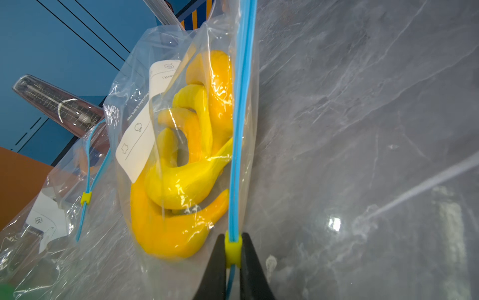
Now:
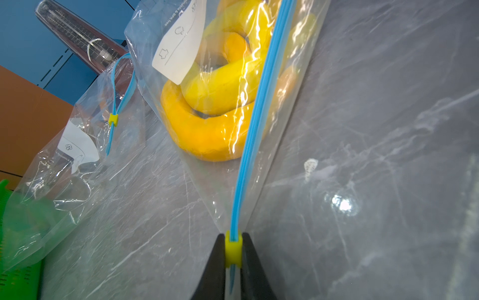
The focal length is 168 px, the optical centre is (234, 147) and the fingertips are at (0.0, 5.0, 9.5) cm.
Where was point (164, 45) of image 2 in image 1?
[125, 140]
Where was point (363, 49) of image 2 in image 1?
[309, 139]
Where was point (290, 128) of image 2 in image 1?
[252, 216]
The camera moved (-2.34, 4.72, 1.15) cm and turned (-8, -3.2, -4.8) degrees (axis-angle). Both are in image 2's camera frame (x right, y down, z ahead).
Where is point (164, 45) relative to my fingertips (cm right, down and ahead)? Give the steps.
In image 1: (125, 140)
Lens distortion: small, but non-square pixels can throw off triangulation
Estimated depth ≈ 16.5 cm
Right of the camera ≈ -6.9 cm
Down from the camera ≈ -9.3 cm
From the fingertips = (right, down, depth) − fingertips = (-6.9, -9.3, 16.5) − (0.0, 5.0, 9.5) = (-6.9, -14.3, 7.0) cm
Between the fingers? no
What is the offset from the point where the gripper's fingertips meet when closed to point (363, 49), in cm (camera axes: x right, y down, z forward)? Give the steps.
In image 1: (309, 139)
Lens distortion: small
With the camera's turn undone = (309, 139) rotated by (8, 3.2, 4.8) degrees = (323, 122)
Disparity in y = 122 − 49 = 73 px
Pixels from centre = 122 − 147 = -25 px
Depth = (focal length × move down − pixels from centre × move ahead) / disparity = (168 × 4.72 − (-25) × 1.15) / 73 = (792.96 − (-28.75)) / 73 = 821.71 / 73 = 11.3 cm
Right of the camera ≈ 8.7 cm
Down from the camera ≈ -6.1 cm
From the fingertips = (right, down, depth) − fingertips = (8.7, -6.1, 11.3) − (0.0, 5.0, 9.5) = (8.7, -11.1, 1.8) cm
Between the fingers? no
